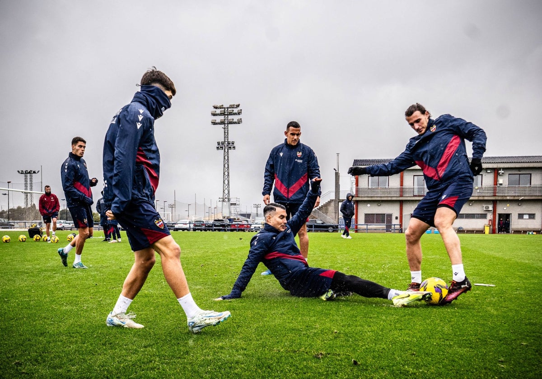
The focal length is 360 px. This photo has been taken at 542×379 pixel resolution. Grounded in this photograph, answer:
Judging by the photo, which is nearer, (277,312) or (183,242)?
(277,312)

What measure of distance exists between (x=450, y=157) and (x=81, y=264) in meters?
6.60

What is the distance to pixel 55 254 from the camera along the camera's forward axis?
30.9 feet

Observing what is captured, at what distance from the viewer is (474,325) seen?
3004 millimetres

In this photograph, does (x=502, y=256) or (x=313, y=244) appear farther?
(x=313, y=244)

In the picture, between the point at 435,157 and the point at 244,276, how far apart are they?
2.69 m

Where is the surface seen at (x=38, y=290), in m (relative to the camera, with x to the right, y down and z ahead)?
(-3.02, 1.32, 4.66)

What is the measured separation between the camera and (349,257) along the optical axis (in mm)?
8258

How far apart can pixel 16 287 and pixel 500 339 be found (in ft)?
18.4

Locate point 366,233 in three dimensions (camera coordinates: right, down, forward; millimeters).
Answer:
(7115, 3329, 26844)

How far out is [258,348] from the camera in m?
2.57

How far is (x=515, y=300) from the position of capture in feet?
12.7

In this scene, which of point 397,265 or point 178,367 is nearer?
point 178,367

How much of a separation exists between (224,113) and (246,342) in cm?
4180

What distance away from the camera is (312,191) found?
4918 millimetres

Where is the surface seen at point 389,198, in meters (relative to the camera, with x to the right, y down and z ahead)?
(13.73, 1.07, 41.53)

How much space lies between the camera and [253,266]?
4.17 meters

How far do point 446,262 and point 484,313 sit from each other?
13.4 ft

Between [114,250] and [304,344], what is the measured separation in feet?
31.0

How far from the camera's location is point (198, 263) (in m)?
7.46

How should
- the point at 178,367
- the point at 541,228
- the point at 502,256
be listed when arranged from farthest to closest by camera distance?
the point at 541,228 > the point at 502,256 > the point at 178,367

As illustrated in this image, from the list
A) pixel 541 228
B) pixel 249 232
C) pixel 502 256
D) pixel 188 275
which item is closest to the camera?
pixel 188 275

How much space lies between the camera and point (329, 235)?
2245 centimetres
